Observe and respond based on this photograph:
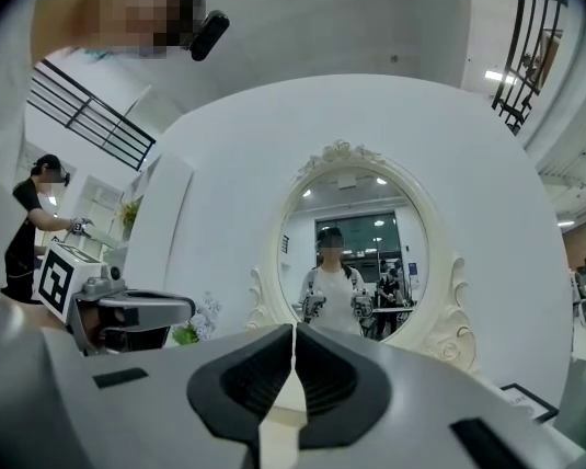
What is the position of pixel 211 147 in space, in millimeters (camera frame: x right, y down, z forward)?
(-598, -645, 1090)

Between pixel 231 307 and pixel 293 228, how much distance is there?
0.376m

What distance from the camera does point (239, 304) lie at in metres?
0.563

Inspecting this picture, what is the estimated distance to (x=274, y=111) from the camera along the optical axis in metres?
0.914

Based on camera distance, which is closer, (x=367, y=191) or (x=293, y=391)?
(x=293, y=391)

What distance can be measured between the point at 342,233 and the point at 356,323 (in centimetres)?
27.2

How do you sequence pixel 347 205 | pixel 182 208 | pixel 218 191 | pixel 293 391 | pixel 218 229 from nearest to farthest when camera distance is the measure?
pixel 293 391 → pixel 347 205 → pixel 218 229 → pixel 218 191 → pixel 182 208

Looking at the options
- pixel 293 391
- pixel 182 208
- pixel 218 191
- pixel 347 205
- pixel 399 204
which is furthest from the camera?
pixel 182 208

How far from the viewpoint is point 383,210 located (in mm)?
474

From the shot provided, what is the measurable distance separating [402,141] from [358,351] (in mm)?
669

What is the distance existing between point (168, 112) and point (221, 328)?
516.7cm

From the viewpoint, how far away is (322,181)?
0.582 meters

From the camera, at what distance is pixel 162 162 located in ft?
2.821

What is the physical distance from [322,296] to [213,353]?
0.442 metres

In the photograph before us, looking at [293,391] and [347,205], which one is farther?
[347,205]

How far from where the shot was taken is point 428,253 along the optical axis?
14.34 inches

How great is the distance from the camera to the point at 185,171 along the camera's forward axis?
102.1 centimetres

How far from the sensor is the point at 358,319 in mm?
404

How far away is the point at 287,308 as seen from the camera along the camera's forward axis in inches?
18.40

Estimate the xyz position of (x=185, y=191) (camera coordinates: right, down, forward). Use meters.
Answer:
(-0.733, -0.301, 1.016)

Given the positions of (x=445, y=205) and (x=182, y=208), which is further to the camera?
(x=182, y=208)

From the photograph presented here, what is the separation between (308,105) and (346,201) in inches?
26.10

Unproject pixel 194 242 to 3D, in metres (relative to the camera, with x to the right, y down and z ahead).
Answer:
(-0.511, 0.038, 0.791)
